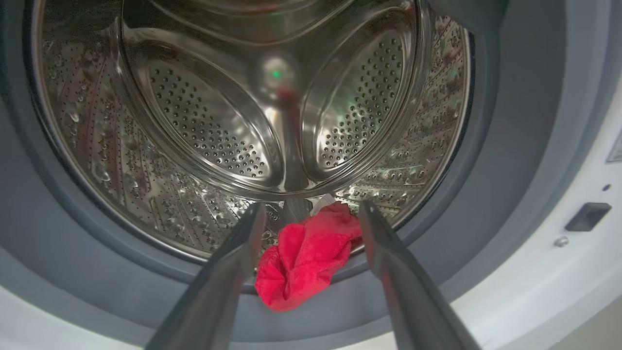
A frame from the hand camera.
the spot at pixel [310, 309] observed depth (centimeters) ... 21
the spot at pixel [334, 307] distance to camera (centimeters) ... 21
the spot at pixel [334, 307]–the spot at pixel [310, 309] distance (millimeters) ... 22
